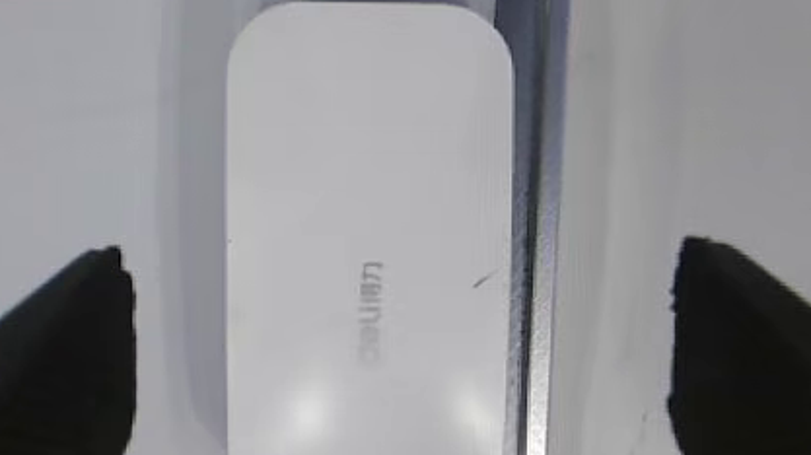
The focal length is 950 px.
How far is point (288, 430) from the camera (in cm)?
21.5
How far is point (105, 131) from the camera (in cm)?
23.2
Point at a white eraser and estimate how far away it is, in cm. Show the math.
Position in the image: (370, 107)
Opposite edges: (229, 288), (509, 292)
Size in pixels = √((509 - 229)² + (292 - 288)²) = 280 px
True size ≈ 6.1 cm
Distance = focal length · true size / size in pixels = 950 · 6.1 / 280 = 20.7 cm
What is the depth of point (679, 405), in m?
0.117
